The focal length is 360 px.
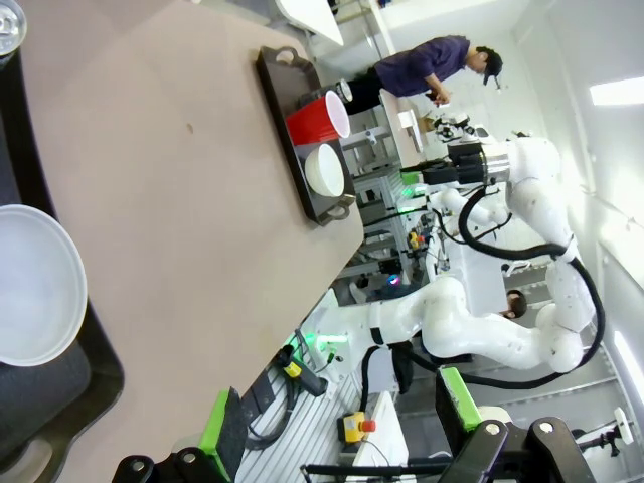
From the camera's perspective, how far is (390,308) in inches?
38.29

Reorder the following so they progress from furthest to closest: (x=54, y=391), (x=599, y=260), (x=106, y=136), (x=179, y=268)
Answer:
(x=599, y=260) > (x=179, y=268) > (x=106, y=136) > (x=54, y=391)

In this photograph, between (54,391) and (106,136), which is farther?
(106,136)

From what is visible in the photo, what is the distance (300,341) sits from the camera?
0.905m

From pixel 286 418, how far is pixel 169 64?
2.453 ft

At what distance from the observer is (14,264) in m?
0.228

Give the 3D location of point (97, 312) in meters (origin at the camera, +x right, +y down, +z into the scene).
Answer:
(-0.217, 0.063, 0.319)

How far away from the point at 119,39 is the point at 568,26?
384.3 cm

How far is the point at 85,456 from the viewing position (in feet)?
0.850

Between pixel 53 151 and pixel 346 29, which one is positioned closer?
pixel 53 151

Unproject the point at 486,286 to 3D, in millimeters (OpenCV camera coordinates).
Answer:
(1361, 291, 2654)

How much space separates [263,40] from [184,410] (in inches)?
32.13

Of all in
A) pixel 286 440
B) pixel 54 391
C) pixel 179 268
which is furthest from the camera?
pixel 286 440

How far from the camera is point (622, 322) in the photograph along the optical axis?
9.116 ft

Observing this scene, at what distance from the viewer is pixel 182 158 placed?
1.625ft

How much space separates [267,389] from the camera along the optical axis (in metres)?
0.739

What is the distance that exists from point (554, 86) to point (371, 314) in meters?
3.740

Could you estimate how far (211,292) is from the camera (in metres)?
0.521

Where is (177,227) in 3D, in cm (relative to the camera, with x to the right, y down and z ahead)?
(-18.3, -2.9, 46.6)

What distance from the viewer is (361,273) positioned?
3222 millimetres

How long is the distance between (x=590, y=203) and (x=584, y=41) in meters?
1.714

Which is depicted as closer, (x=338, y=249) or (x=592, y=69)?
(x=338, y=249)

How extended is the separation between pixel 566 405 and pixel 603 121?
2.897m
